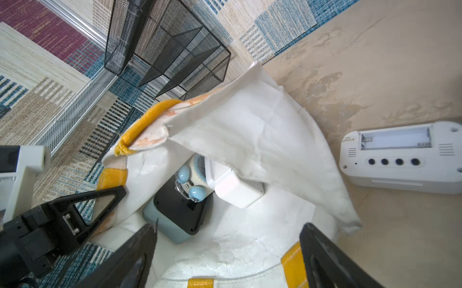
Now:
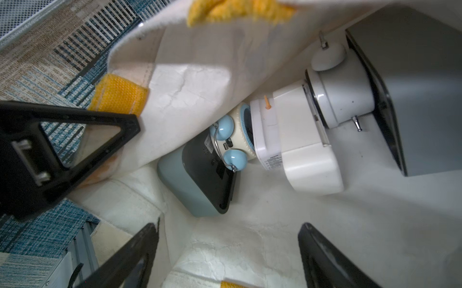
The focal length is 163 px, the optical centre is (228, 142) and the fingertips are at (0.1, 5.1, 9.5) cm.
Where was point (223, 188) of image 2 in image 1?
[196, 216]
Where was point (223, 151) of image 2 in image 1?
[187, 190]
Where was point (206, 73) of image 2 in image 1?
[153, 152]
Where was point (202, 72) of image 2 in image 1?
[151, 152]
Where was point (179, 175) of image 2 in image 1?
[155, 214]
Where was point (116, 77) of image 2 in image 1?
[108, 168]
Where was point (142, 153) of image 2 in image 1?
[130, 206]
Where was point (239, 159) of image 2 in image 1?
[198, 192]
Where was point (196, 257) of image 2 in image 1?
[174, 269]
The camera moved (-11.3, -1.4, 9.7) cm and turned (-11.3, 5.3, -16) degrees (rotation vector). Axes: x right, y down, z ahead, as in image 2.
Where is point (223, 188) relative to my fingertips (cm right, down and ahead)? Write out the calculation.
Match in image 1: (196, 216)
Lens distortion: small
Without the rotation = (196, 216) rotated by (11.3, -5.3, 16) degrees = (168, 169)
Shift in x = 168 - 223 = -55 px
Pixels from centre = 168 - 228 = -60 px
Depth = (focal length * move right - pixels from centre * move ahead) / shift = (163 * (-11.3) - (-60) * 9.7) / (-55) = (-1841.9 - (-582)) / (-55) = -1259.9 / (-55) = 22.9 cm
Right of the camera ~ -0.7 cm
Down from the camera ~ 6.0 cm
Offset = (right, down, depth) - fingertips = (-0.7, 6.0, 22.9) - (0.1, 5.1, 9.5) = (-0.8, 0.9, 13.4) cm
Is that point where the fingertips would close? no
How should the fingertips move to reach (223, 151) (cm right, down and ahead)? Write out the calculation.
Match in image 1: (187, 190)
Lens distortion: small
Without the rotation = (187, 190) rotated by (11.3, -5.3, 16) degrees = (165, 143)
Shift in x = 165 - 223 = -58 px
Pixels from centre = 165 - 228 = -63 px
Depth = (focal length * move right - pixels from centre * move ahead) / shift = (163 * (-11.3) - (-63) * 9.7) / (-58) = (-1841.9 - (-611.1)) / (-58) = -1230.8 / (-58) = 21.2 cm
Right of the camera = (x - centre x) * depth / focal length = (223 - 228) * 21.2 / 163 = -0.7 cm
Down from the camera = (y - centre y) * depth / focal length = (151 - 142) * 21.2 / 163 = 1.2 cm
Offset = (right, down, depth) - fingertips = (-0.7, 1.2, 21.2) - (0.1, 5.1, 9.5) = (-0.8, -3.9, 11.7) cm
Is that point where the fingertips would close? no
